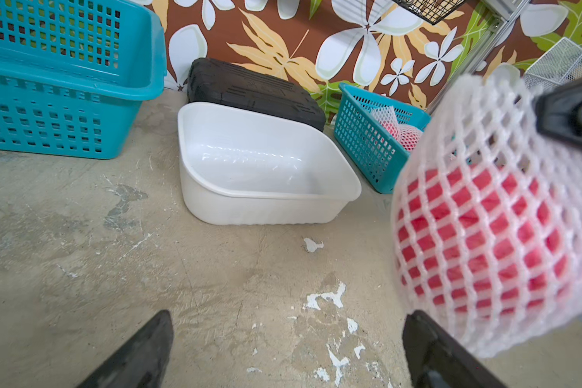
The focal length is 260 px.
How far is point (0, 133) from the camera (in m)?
0.24
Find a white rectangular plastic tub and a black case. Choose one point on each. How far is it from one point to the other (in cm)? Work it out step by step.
White rectangular plastic tub: pixel (263, 170), depth ≈ 40.6 cm
Black case: pixel (221, 83), depth ≈ 40.9 cm
Offset across the image ≈ 14.4 cm
Depth offset = 40.9 - 40.6 = 0.3 cm
Distance = sqrt(offset across the image^2 + depth offset^2) = sqrt(14.4^2 + 0.3^2) = 14.4 cm
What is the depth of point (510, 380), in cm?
32.3
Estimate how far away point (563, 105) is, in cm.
10.9
